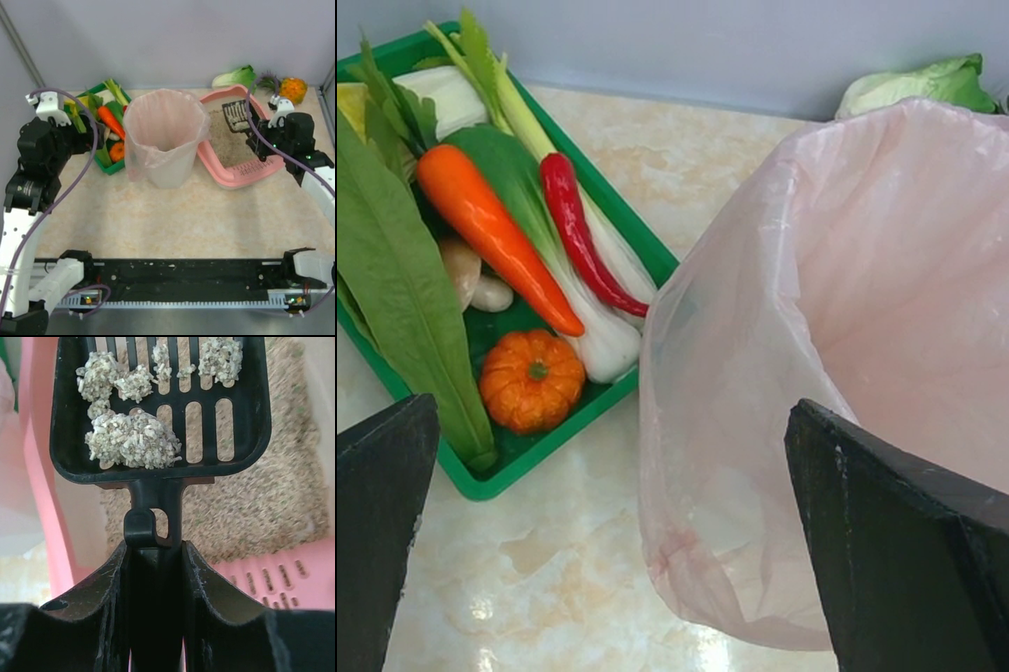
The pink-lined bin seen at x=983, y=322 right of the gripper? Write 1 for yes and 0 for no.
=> 1
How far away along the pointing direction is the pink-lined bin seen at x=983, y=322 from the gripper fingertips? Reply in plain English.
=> The pink-lined bin seen at x=983, y=322: 146 mm.
